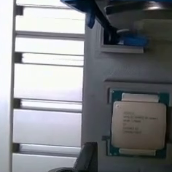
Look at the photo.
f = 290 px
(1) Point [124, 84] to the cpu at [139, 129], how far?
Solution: 3.6 centimeters.
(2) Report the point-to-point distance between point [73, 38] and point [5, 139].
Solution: 10.5 centimeters.
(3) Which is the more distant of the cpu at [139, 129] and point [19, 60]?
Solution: Point [19, 60].
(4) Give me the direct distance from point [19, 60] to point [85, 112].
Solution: 7.3 centimeters.
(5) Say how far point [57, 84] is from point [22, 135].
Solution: 5.4 centimeters.
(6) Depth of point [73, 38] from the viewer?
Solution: 24.0 centimeters.
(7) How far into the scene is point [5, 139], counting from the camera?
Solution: 26.1 centimeters.
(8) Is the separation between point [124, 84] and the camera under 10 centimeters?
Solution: No.
